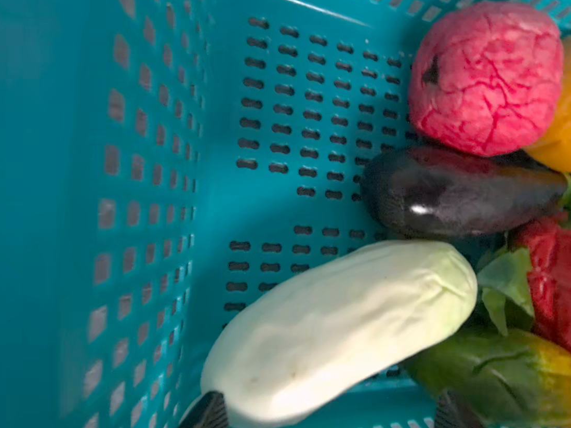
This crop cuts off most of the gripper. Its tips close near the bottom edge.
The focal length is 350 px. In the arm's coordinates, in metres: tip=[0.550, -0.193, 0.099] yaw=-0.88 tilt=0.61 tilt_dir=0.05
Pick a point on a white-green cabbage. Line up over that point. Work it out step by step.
White-green cabbage: pixel (342, 334)
Where the gripper would land: (289, 366)
Error right in the picture ≈ 0.021 m
Error up in the picture ≈ 0.008 m
Picture right, in the arm's axes = (cos(yaw), sin(yaw)) = (cos(-0.88), sin(-0.88)) = (0.637, -0.771)
Picture up, in the arm's axes = (-sin(yaw), cos(yaw)) = (0.771, 0.637)
Move = error right × picture right + error up × picture up = 0.021 × (0.637, -0.771) + 0.008 × (0.771, 0.637) = (0.020, -0.011) m
Target = tip + move = (0.550, -0.193) + (0.020, -0.011) = (0.570, -0.204) m
Length of the move = √(0.020² + (-0.011)²) = 0.023 m
Lined up before moving (within 0.02 m)? 0.023 ≥ 0.02, so no
